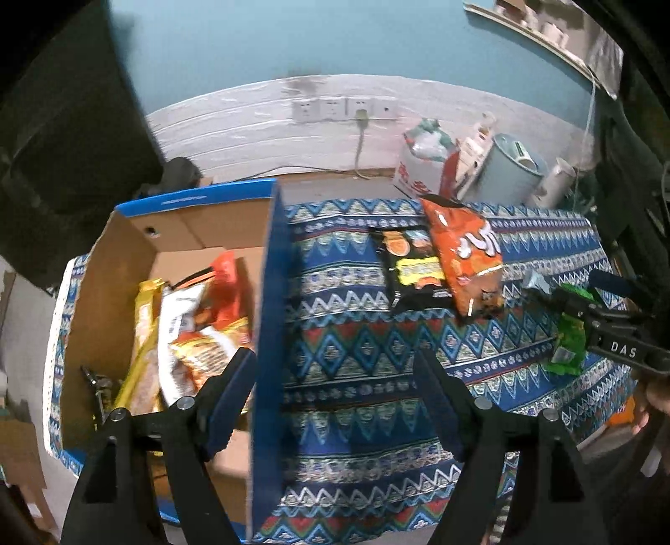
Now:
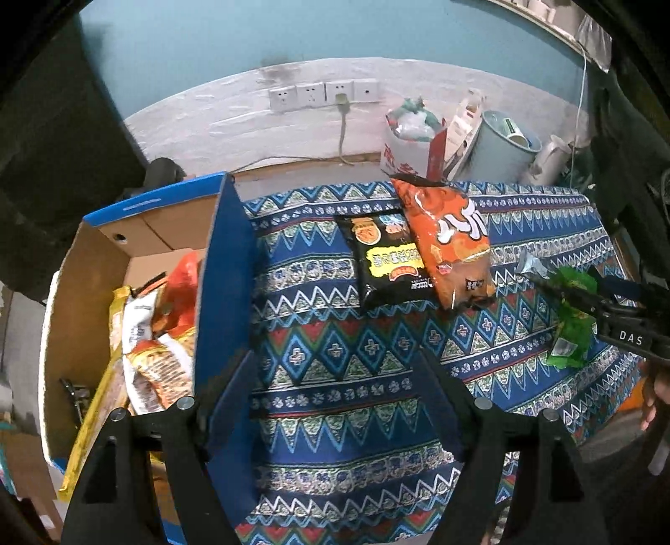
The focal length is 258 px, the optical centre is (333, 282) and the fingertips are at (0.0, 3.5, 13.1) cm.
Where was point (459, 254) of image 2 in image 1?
[475, 268]
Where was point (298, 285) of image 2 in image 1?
[333, 288]
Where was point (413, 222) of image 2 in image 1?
[437, 238]
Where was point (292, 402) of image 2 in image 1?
[325, 395]
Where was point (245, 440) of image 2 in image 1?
[275, 433]
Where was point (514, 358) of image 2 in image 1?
[518, 363]
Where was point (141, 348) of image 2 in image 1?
[184, 338]
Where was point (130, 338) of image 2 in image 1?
[170, 329]
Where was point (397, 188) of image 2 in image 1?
[424, 207]
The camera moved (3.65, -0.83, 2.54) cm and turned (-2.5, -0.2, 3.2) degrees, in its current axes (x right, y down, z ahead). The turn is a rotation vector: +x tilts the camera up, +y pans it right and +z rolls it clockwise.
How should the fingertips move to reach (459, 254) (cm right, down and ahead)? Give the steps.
Same point in image 1: (475, 268)
Lens distortion: too large to triangulate
Depth by eye ~ 23.2 cm
Right of the camera ~ 12.5 cm
Down from the camera ~ -2.7 cm
From the fingertips = (right, down, depth) - fingertips = (12.5, -2.7, 23.2) - (0.0, 3.5, 13.1) = (12.5, -6.2, 10.1) cm
Between the fingers? no
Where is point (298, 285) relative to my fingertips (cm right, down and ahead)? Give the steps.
Same point in image 1: (333, 288)
Lens distortion: small
Without the rotation = (333, 288) rotated by (2.5, 0.2, -3.2) degrees = (334, 277)
Disparity in x = 334 - 298 = 36 px
Pixels from centre = 334 - 333 = 1 px
Depth = (focal length * move right - pixels from centre * move ahead) / disparity = (258 * 3.65 - 1 * 2.54) / 36 = (941.7 - 2.54) / 36 = 939.16 / 36 = 26.1 cm
Right of the camera = (x - centre x) * depth / focal length = (298 - 333) * 26.1 / 258 = -3.5 cm
Down from the camera = (y - centre y) * depth / focal length = (285 - 282) * 26.1 / 258 = 0.3 cm
From the fingertips = (right, down, depth) - fingertips = (-3.5, 0.3, 26.1) - (0.0, 3.5, 13.1) = (-3.5, -3.2, 13.0) cm
Between the fingers? no
